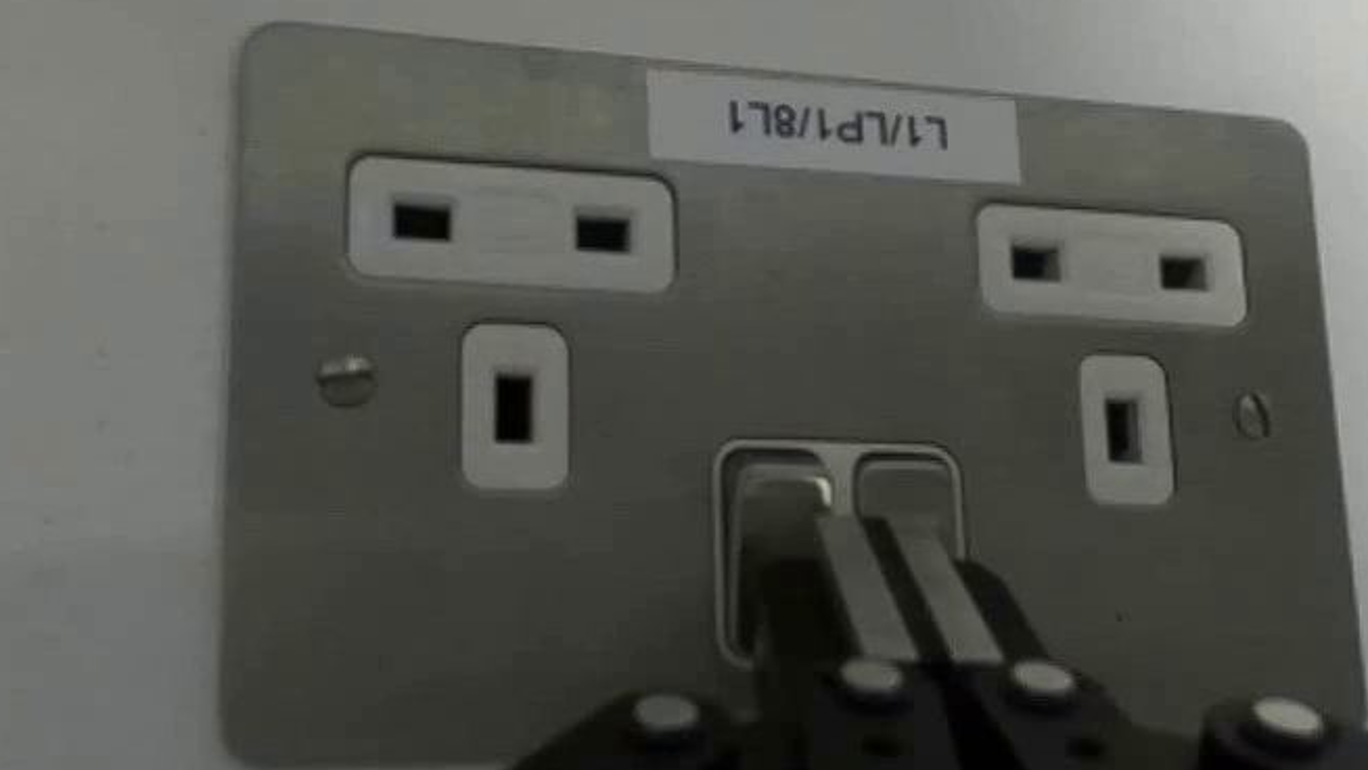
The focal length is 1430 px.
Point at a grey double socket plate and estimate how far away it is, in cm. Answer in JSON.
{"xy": [446, 605], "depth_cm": 16.2}
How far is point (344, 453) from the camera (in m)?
0.162
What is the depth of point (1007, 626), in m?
0.142
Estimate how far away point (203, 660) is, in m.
0.156
